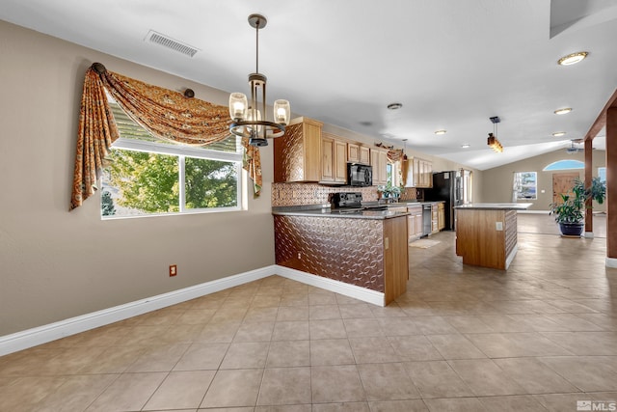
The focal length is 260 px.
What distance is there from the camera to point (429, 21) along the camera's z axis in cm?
197

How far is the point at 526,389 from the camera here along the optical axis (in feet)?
4.86

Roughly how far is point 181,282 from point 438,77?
146 inches

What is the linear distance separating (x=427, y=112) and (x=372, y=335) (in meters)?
3.56

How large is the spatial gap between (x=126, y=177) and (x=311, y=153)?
223cm

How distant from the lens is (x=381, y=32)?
210cm

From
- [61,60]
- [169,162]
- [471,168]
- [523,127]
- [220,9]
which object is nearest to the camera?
[220,9]

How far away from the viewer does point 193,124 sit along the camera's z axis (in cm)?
286

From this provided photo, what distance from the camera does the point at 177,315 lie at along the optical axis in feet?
8.43

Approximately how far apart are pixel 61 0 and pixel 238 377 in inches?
109

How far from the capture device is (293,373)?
167 cm

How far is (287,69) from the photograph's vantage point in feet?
8.93

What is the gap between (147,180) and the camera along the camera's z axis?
2783mm

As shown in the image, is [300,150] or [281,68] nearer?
[281,68]

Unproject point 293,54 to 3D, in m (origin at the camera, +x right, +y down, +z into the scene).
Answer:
(-0.14, -1.42, 2.42)

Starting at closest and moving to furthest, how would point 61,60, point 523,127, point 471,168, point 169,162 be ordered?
point 61,60 → point 169,162 → point 523,127 → point 471,168

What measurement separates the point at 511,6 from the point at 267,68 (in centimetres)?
205

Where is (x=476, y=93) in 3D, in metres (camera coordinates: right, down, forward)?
(2.22, -1.49, 3.41)

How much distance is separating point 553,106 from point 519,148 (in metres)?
7.09

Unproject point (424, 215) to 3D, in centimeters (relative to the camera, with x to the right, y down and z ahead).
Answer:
(305, 25, 679)

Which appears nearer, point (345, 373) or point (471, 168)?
point (345, 373)

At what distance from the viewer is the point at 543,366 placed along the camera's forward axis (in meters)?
1.67

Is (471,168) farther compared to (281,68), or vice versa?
(471,168)
